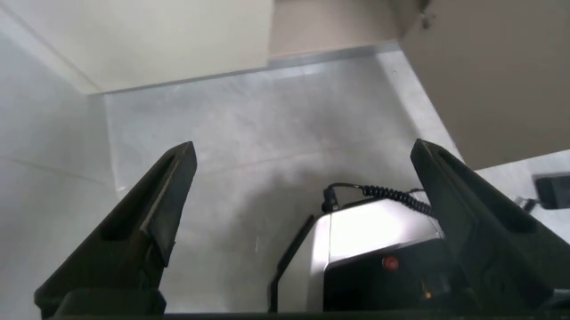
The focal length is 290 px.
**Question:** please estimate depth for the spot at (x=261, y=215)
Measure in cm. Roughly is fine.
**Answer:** Somewhere near 78 centimeters.

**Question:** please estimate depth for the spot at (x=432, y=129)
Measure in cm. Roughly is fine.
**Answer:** Somewhere near 88 centimeters.

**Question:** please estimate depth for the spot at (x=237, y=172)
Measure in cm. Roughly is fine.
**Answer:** Somewhere near 79 centimeters.

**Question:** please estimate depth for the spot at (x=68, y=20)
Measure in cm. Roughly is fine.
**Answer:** Somewhere near 42 centimeters.

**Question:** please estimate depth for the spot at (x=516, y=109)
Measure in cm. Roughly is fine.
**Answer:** Somewhere near 56 centimeters.

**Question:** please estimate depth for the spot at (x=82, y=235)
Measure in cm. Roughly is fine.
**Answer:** Somewhere near 55 centimeters.

